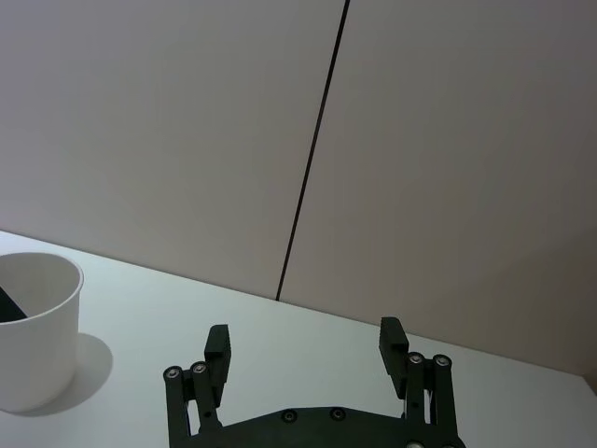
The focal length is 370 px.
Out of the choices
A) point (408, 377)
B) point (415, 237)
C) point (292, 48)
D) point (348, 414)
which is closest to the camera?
point (348, 414)

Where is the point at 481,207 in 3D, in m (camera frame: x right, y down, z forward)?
(0.207, -0.019, 0.408)

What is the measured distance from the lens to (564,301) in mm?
449

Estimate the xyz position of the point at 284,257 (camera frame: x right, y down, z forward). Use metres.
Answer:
(-0.015, 0.042, 0.470)

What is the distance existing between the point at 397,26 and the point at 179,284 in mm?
393

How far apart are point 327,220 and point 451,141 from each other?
6.27 inches

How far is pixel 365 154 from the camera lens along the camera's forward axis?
398 millimetres

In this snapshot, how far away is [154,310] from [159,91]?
25.2 cm

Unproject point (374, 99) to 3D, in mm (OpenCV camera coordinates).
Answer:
(79, -127, 371)

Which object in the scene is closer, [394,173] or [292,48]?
[292,48]

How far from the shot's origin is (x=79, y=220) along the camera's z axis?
19.01 inches

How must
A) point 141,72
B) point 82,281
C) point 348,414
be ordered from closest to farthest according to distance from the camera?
point 348,414, point 82,281, point 141,72

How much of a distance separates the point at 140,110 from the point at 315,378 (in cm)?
35.7

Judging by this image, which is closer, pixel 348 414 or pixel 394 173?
pixel 348 414

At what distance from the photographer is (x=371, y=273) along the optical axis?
1.525 feet

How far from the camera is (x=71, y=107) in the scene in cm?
41.4

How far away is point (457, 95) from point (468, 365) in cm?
34.1

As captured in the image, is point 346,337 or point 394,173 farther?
point 346,337

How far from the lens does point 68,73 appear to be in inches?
15.58

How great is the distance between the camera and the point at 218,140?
41.1 centimetres

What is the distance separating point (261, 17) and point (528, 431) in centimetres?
53.2

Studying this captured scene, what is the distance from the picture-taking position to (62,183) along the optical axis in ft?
1.510

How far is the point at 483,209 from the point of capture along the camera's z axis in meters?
0.409
